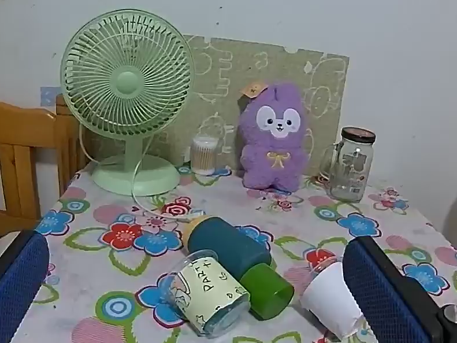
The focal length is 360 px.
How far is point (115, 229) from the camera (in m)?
0.517
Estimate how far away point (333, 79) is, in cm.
74.9
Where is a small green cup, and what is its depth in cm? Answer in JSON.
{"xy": [267, 291], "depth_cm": 34.8}
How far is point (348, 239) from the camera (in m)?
0.531
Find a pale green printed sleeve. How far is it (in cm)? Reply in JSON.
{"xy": [211, 294], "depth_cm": 32.1}
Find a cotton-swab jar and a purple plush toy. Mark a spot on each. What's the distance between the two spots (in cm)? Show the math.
Cotton-swab jar: pixel (205, 154), depth ≈ 75.0 cm
Purple plush toy: pixel (274, 138), depth ≈ 68.5 cm
Difference across the image ≈ 13.9 cm
Depth difference = 75.0 - 68.5 = 6.5 cm
Straight-line distance = sqrt(difference across the image^2 + depth difference^2) = sqrt(13.9^2 + 6.5^2) = 15.3 cm
